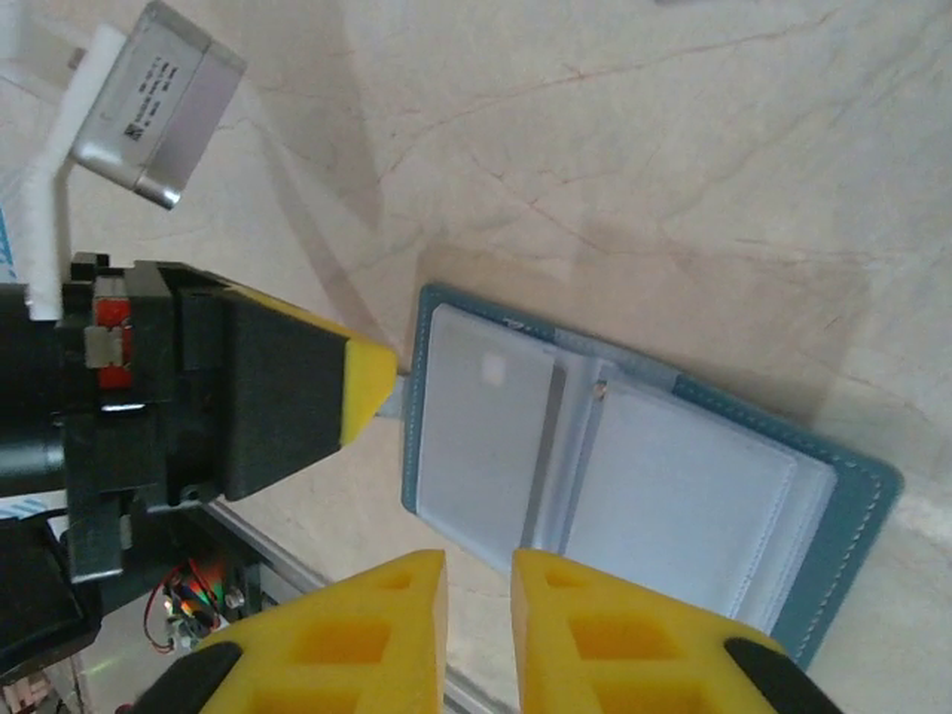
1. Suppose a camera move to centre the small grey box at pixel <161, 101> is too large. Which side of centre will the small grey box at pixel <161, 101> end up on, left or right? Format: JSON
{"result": "right"}
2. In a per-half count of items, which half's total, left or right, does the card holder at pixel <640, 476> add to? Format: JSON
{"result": "right"}
